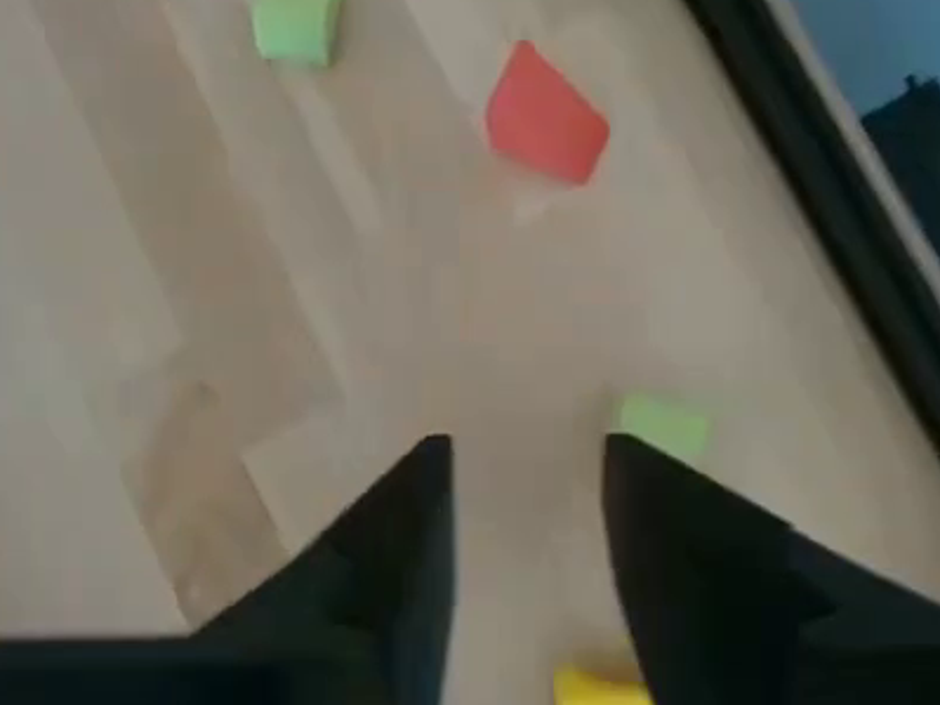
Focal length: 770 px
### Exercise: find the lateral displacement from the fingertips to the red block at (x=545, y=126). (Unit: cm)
2.5 centimeters to the right

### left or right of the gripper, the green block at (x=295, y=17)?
Left

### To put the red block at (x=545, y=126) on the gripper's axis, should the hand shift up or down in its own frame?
Up

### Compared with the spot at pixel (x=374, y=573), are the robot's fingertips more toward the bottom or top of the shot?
Top

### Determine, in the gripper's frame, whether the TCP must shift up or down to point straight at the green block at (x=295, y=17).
Up

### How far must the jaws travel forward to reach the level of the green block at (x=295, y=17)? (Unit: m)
0.238 meters

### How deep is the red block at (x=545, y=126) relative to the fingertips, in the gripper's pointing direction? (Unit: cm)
22.7 centimeters

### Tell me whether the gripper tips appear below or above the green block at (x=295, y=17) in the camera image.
Below

